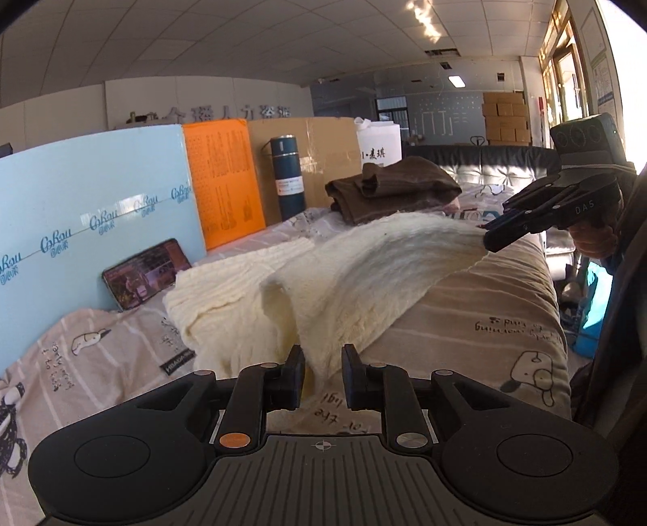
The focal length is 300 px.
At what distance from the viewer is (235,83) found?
4252mm

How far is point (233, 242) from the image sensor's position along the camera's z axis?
679 millimetres

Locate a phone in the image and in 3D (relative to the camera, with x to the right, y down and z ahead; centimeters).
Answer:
[147,273], at (-28.3, -0.8, 42.3)

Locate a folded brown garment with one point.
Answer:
(392, 186)

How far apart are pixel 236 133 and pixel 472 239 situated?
611 mm

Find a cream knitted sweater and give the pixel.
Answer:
[363,275]

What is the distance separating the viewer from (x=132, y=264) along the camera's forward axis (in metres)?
0.41

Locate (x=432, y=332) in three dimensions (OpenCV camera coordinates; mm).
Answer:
(89, 44, 237)

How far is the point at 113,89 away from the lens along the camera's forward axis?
8.811 feet

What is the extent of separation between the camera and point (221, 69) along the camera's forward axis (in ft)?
12.04

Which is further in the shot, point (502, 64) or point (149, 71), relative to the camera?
point (502, 64)

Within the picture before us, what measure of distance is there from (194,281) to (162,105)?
446.0 cm

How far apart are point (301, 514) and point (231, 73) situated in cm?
540.1

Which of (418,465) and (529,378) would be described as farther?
(529,378)

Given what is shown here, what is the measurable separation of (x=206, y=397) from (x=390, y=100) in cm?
679.2

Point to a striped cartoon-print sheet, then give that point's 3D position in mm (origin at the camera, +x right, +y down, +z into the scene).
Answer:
(485,324), at (139, 40, 236)

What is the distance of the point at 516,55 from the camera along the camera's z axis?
3.21m

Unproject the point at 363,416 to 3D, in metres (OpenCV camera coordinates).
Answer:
(0.024, 0.085, 0.172)

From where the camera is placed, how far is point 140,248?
0.43 metres

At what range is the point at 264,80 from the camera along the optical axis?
15.374ft

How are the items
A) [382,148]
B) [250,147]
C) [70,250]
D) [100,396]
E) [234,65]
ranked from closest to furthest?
[100,396] < [70,250] < [250,147] < [382,148] < [234,65]
